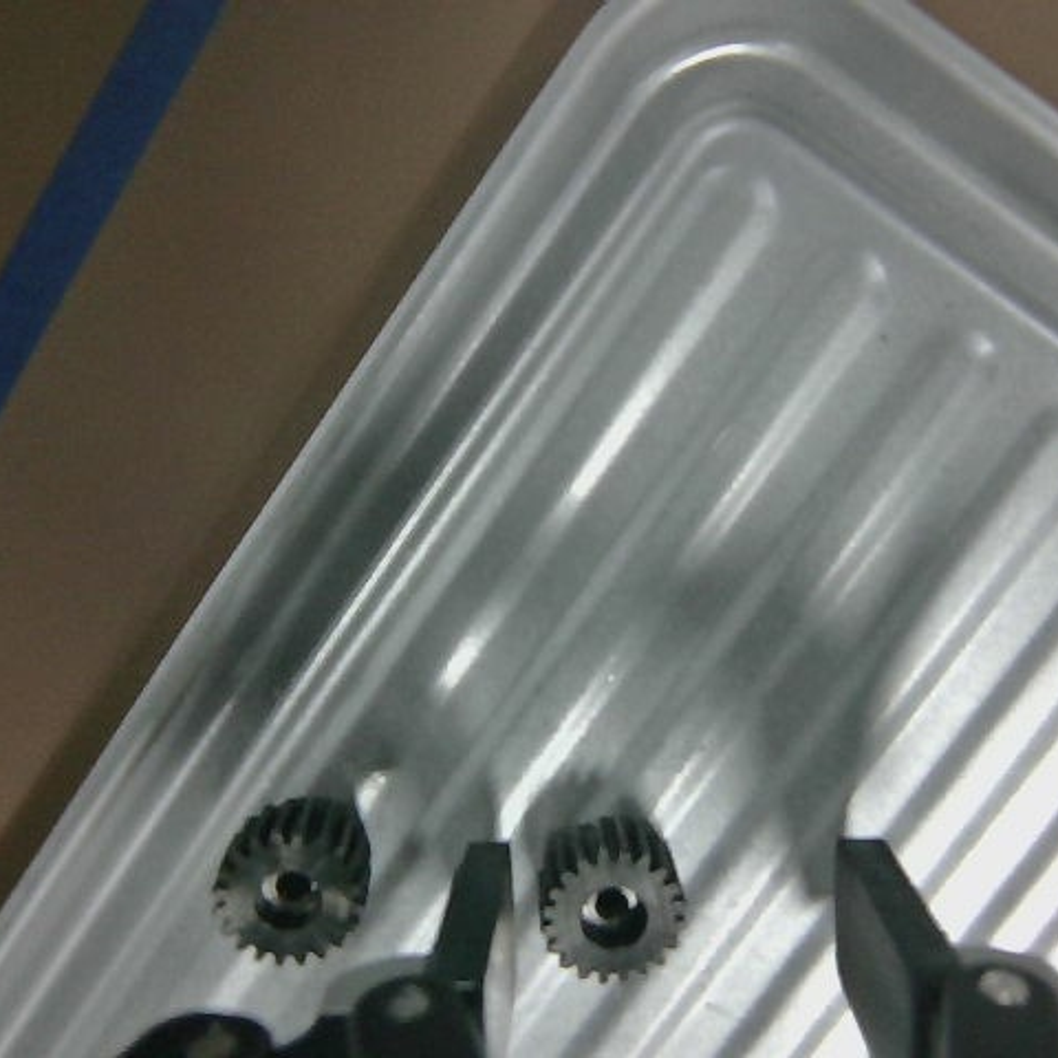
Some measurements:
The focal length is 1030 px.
Looking at the picture, what's the actual width of the gear located at x=296, y=869?
2.1 cm
Depth estimate for the gear located at x=296, y=869, please.
[1] 26.0 cm [2] 8.2 cm [3] 14.6 cm
[3]
